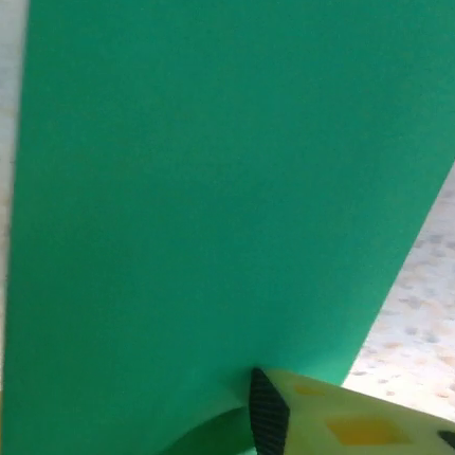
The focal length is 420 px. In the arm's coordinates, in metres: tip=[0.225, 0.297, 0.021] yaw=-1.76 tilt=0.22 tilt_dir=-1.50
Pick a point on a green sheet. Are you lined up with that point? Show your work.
Green sheet: at (240, 143)
Going straight down, the gripper lands at: (173, 388)
Error right in the picture ≈ 0.014 m
Error up in the picture ≈ 0.053 m
Picture right, in the arm's axes = (cos(yaw), sin(yaw)) = (cos(-1.76), sin(-1.76)) = (-0.188, -0.982)
Picture up, in the arm's axes = (-sin(yaw), cos(yaw)) = (0.982, -0.188)
Move = error right · picture right + error up · picture up = 0.014 · (-0.188, -0.982) + 0.053 · (0.982, -0.188) = (0.049, -0.024) m
Goal = tip + move = (0.225, 0.297) + (0.049, -0.024) = (0.274, 0.273) m
Length of the move = √(0.049² + (-0.024)²) = 0.055 m
Lined up (within 0.02 m)? 0.055 ≥ 0.02, so no
